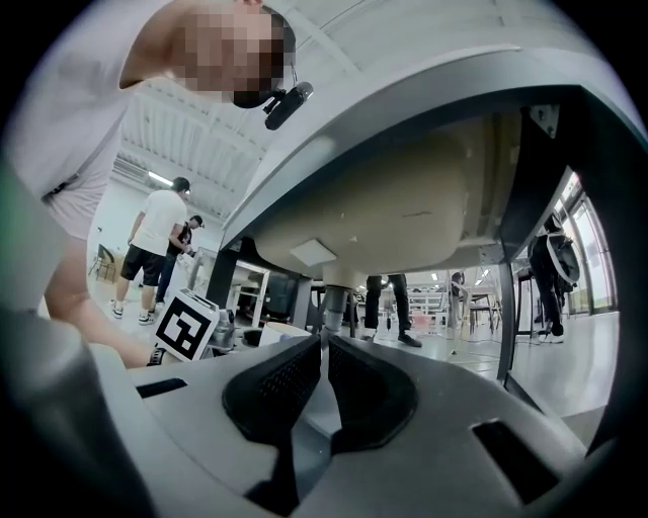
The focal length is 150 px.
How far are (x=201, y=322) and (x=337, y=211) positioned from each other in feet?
0.662

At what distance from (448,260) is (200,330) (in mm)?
452

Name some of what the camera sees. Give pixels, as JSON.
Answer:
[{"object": "leg", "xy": [511, 293]}]

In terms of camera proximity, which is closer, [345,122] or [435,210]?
[345,122]

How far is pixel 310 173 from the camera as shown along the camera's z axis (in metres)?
0.123

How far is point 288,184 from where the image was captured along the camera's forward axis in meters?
0.152

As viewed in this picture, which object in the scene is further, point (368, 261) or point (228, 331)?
point (368, 261)

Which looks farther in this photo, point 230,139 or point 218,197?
point 218,197

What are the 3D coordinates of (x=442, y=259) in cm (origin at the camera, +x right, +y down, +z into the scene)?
(19.7, -0.1, 22.1)

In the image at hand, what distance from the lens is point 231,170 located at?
2531mm

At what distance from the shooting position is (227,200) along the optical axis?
3.245m

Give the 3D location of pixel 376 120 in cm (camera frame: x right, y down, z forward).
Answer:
(3.6, -9.8, 8.3)

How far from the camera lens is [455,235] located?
16.8cm

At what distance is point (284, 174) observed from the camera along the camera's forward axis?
17.8 cm

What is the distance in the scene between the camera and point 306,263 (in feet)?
0.982

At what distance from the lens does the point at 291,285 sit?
1.335 m

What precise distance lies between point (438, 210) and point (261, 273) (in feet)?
3.229

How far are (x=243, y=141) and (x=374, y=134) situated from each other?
9.396ft
